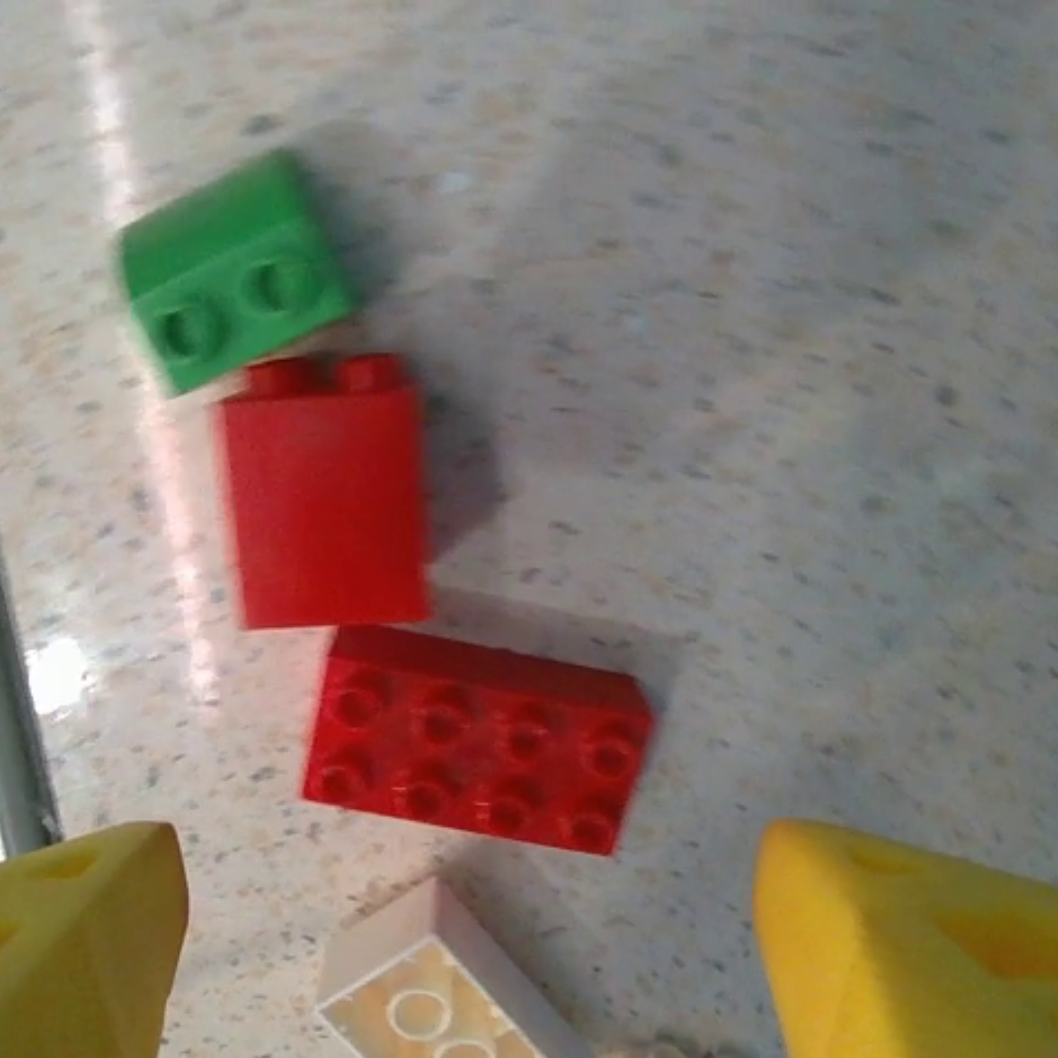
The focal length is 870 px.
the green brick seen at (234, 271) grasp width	1.3 inches
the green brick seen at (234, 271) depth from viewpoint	5.2 inches
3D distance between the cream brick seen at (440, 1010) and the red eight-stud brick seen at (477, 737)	2.5 inches
